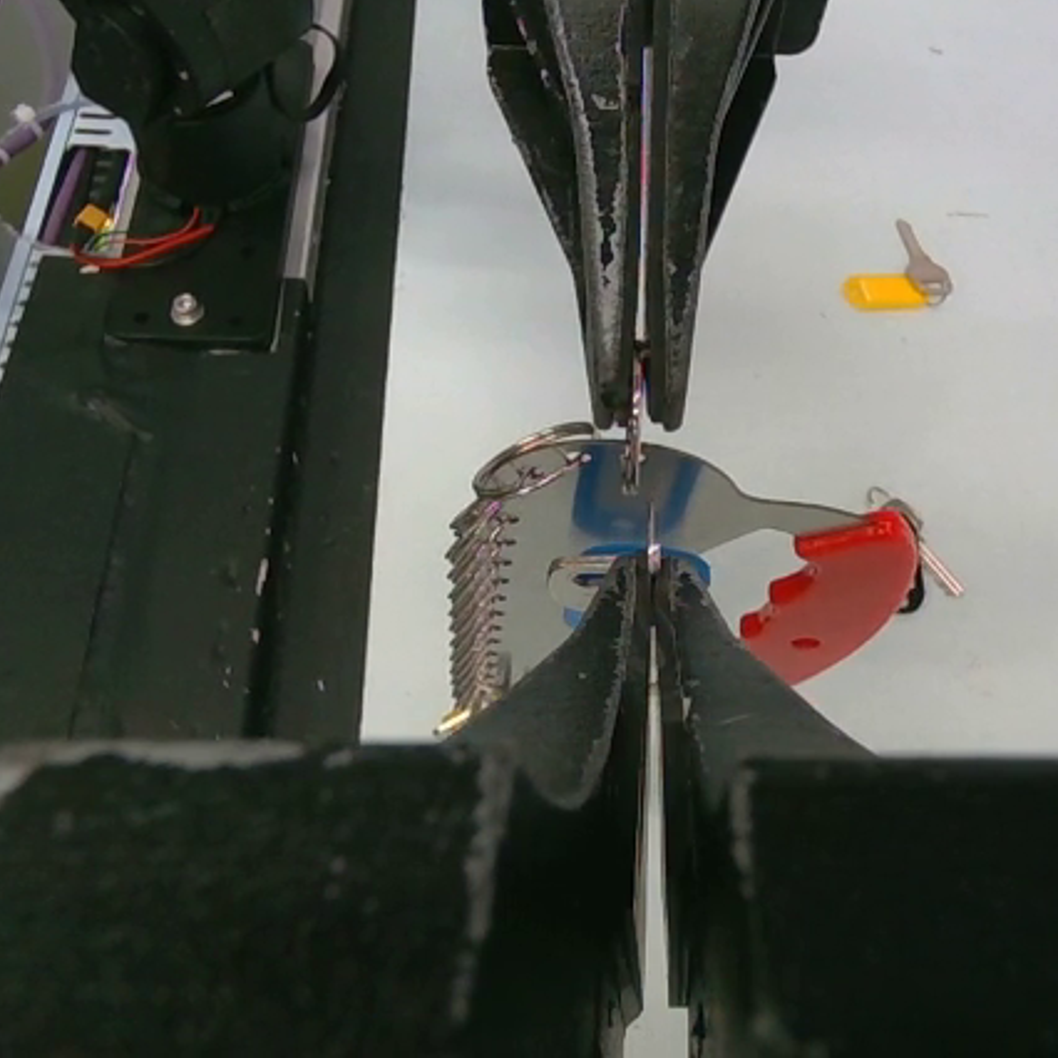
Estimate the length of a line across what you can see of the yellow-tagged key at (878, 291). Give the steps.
Physical size ≈ 4.3 cm
Edges: (843, 291), (922, 291)
Apparent size = 922 − 843 = 79 px
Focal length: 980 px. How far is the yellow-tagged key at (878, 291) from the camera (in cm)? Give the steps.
Distance = focal length × physical size / apparent size = 980 × 4.3 / 79 = 53.3 cm
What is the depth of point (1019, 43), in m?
0.63
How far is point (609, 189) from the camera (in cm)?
13.6
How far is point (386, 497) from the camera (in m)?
0.42
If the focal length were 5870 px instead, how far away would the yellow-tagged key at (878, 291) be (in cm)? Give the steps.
Distance = focal length × physical size / apparent size = 5870 × 4.3 / 79 = 319.5 cm
